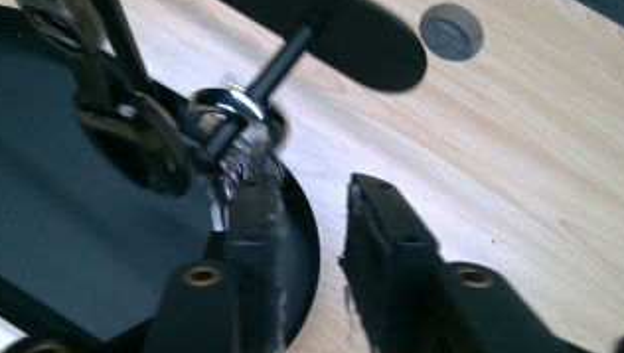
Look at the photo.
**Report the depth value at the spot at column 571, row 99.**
33.5 centimetres

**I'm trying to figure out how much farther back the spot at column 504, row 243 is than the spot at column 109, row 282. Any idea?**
5.0 centimetres

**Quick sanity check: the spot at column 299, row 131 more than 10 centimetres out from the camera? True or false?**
true

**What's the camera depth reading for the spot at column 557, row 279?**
29.4 centimetres

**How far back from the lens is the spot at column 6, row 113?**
26.1 centimetres

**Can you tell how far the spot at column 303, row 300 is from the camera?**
25.7 centimetres

